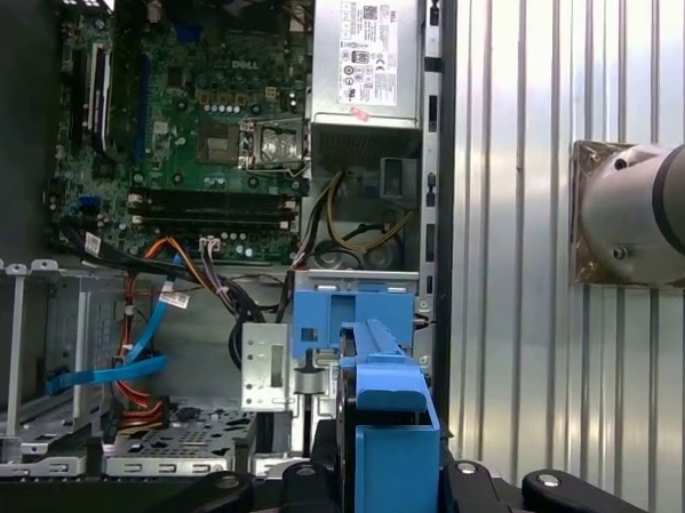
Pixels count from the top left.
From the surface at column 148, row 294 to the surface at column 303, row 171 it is 191 millimeters.
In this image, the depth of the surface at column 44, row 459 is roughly 291 millimeters.
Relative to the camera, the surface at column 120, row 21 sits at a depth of 400 millimeters.
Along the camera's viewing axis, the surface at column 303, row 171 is 469 millimeters out.
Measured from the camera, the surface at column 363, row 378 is 119 millimeters away.
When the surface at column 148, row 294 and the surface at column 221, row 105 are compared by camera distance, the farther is the surface at column 221, row 105.
